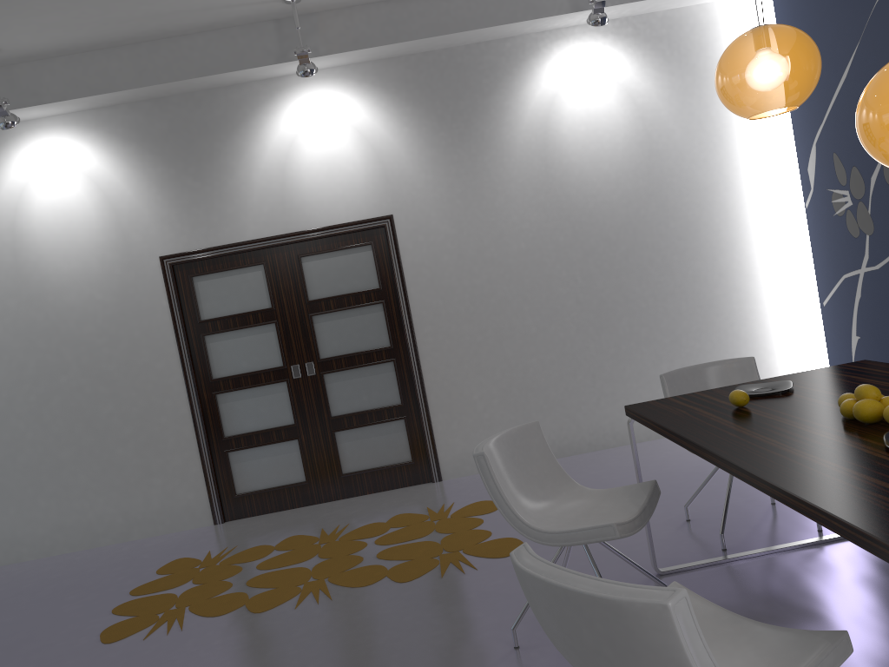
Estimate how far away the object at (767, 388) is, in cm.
321.8
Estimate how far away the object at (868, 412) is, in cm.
243.5
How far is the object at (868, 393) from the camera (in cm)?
248.8
